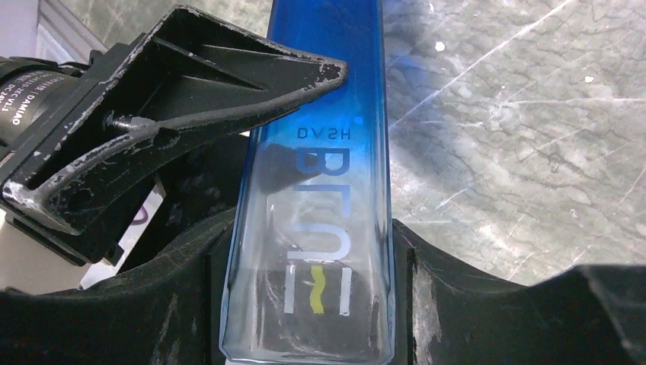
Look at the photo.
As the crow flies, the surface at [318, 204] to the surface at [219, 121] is 0.049m.
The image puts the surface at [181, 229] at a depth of 0.164m.
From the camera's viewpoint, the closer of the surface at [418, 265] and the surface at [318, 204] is the surface at [418, 265].
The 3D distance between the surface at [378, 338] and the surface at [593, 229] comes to 0.200m.
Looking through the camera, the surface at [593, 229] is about 0.218m away.
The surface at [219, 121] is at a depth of 0.125m.
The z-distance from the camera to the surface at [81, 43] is 0.517m.
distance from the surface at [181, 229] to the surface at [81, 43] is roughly 0.532m
